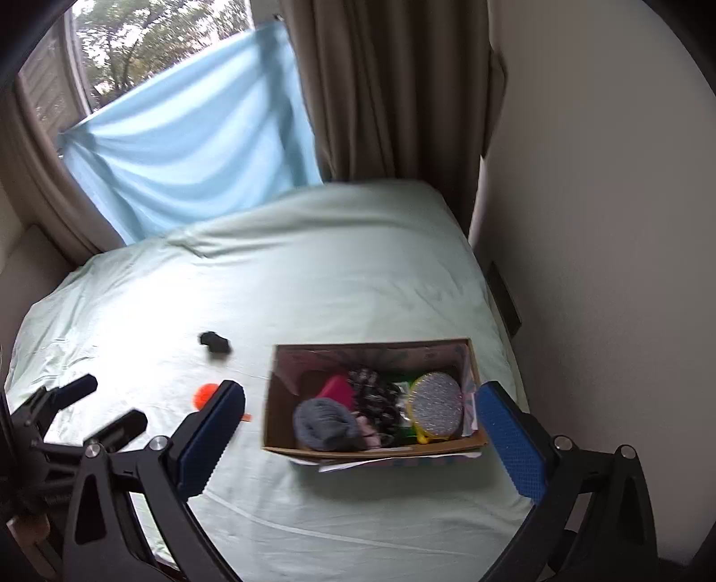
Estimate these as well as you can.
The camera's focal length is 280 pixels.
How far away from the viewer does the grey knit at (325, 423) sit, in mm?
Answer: 336 millimetres.
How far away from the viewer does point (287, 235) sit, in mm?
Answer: 717 millimetres.
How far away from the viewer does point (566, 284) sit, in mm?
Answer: 460 millimetres.
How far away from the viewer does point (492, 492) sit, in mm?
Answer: 323 millimetres.
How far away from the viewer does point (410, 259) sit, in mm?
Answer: 618 millimetres.
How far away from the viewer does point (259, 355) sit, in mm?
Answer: 533 millimetres.
